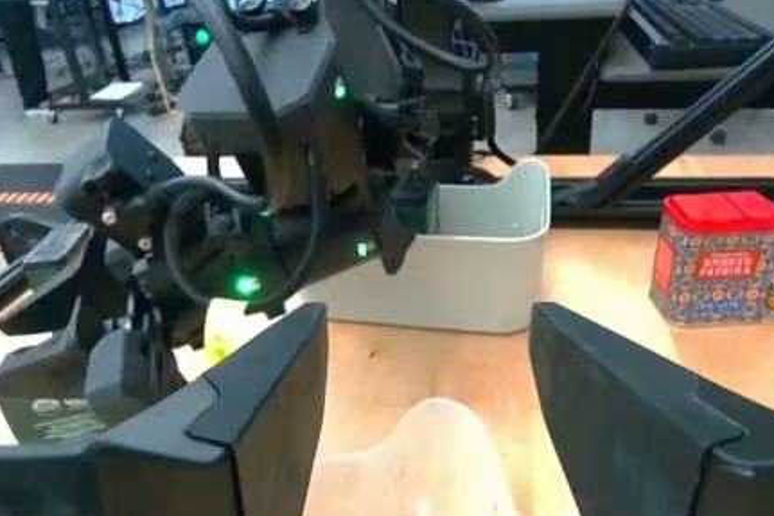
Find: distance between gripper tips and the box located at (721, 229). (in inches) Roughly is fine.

13 inches

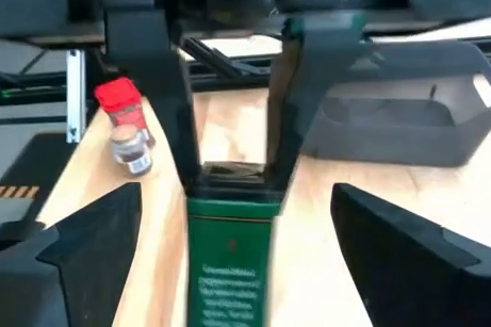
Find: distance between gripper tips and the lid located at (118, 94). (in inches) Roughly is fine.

14 inches

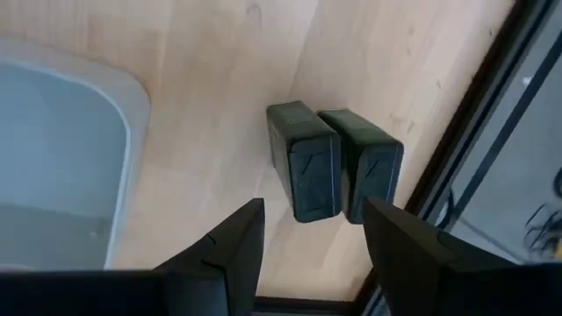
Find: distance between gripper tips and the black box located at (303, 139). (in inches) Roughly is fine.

2 inches

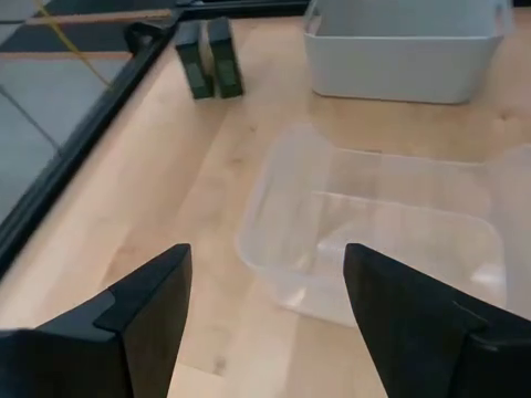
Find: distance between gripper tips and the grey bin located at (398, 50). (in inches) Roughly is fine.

13 inches

